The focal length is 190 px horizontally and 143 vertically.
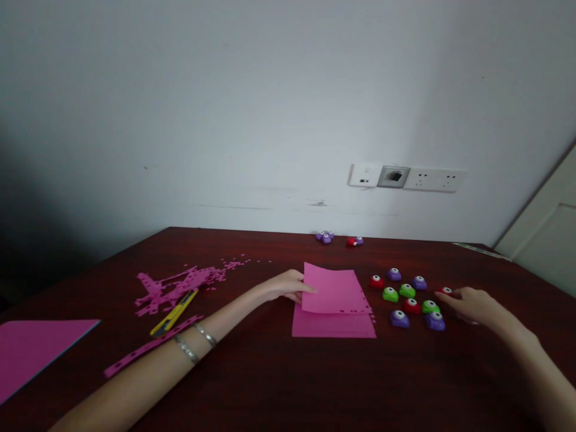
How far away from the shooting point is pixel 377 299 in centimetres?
39.3

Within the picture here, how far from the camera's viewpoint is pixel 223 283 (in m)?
0.486

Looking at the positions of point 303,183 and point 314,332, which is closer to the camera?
point 314,332

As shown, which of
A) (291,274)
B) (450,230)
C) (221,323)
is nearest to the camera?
(221,323)

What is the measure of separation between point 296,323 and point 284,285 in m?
0.095

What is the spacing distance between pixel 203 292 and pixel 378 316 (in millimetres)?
386

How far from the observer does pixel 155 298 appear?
44.4 centimetres

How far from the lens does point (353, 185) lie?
567 millimetres

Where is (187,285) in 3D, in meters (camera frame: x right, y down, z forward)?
(-0.226, 0.212, 0.472)

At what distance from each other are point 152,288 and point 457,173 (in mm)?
901

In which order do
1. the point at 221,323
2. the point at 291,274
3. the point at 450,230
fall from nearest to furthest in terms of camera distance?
the point at 221,323
the point at 291,274
the point at 450,230

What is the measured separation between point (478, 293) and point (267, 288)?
1.268ft

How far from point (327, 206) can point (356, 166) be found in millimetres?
191

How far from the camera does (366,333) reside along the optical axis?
325mm

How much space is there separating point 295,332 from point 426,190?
0.612 metres

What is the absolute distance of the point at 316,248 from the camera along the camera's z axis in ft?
2.043

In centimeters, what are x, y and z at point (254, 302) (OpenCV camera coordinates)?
(-5.3, 19.7, 33.8)

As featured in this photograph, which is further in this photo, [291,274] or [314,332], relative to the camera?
[291,274]

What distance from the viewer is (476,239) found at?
590mm

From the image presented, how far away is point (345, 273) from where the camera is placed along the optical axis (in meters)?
0.464

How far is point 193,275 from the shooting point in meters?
0.506

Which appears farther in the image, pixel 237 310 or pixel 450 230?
pixel 450 230

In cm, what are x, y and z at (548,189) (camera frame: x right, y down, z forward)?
(77.9, -10.4, 44.3)
